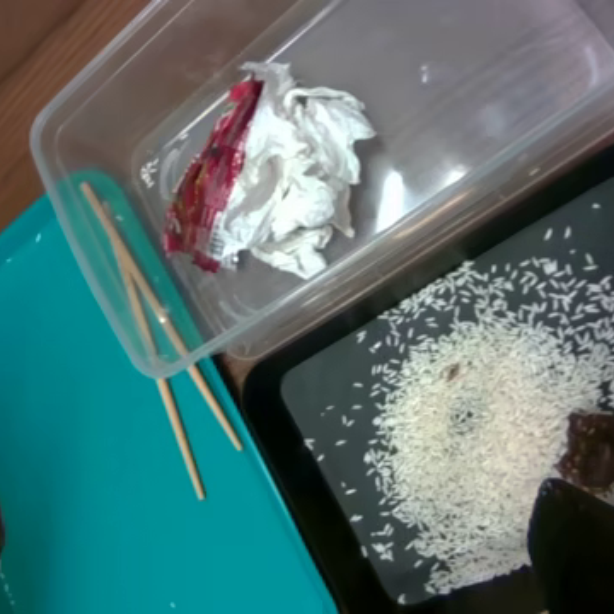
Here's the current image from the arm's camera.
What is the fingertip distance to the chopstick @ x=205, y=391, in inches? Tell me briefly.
The gap is 11.9 in.
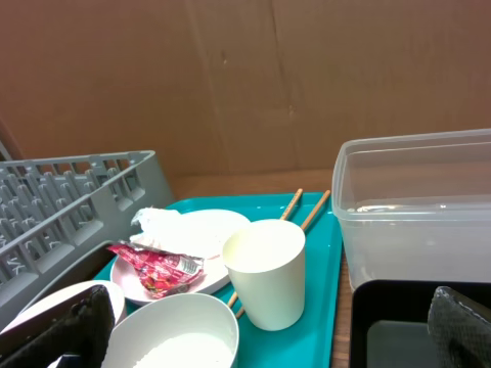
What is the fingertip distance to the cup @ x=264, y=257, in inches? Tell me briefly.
The gap is 9.7 in.
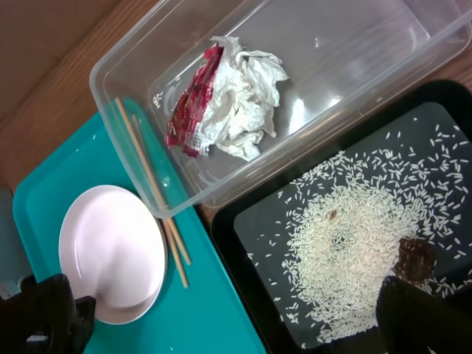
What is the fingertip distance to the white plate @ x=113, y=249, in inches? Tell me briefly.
The gap is 15.4 in.
